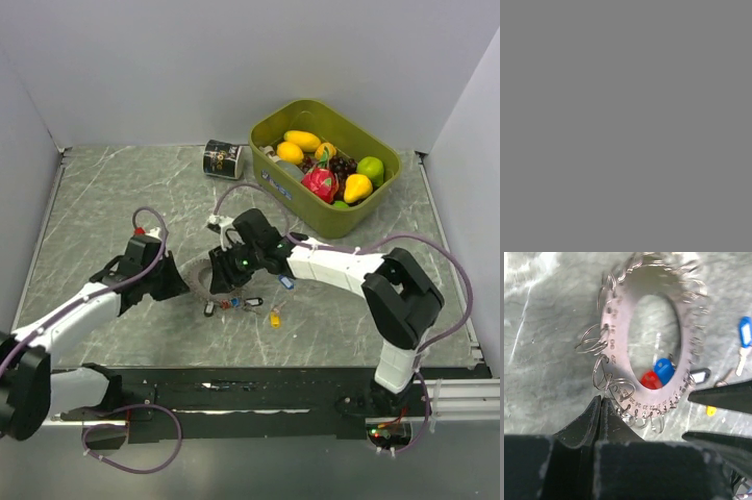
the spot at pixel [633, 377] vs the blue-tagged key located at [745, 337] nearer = spot at pixel [633, 377]
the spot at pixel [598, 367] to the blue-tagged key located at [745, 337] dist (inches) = 8.9
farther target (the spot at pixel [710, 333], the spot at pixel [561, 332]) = spot at pixel [710, 333]
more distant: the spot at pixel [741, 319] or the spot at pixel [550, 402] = spot at pixel [741, 319]
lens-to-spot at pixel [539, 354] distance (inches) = 6.1
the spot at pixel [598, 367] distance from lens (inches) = 7.3
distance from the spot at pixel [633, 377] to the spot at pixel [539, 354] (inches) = 3.6
